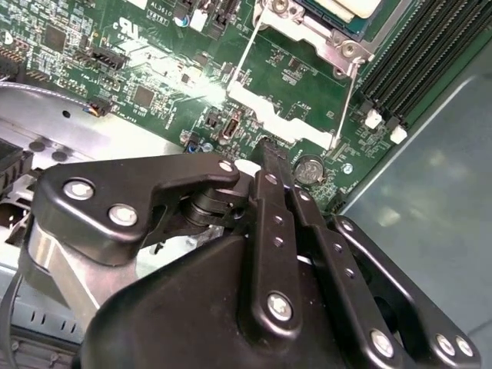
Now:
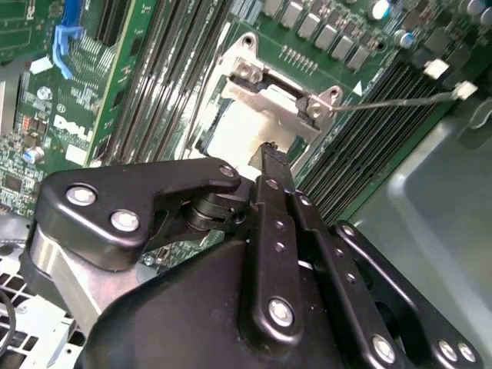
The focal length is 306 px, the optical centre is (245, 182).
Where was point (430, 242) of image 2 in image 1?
out of view
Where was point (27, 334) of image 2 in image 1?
hidden
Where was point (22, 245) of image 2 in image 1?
[56, 141]
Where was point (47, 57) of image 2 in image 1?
out of view
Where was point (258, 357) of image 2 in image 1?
on the gripper
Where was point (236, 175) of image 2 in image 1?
moved
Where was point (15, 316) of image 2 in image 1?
hidden
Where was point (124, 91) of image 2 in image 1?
out of view
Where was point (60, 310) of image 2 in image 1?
hidden
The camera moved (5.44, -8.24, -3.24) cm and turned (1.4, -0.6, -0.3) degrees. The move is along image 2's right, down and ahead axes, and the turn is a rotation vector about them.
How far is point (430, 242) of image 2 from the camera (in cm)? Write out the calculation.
In image 1: out of view, so can't triangulate
Depth by eye ≈ 15.3 cm
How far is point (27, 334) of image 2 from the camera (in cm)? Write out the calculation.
In image 1: hidden, so can't triangulate
Depth by eye ≈ 22.9 cm
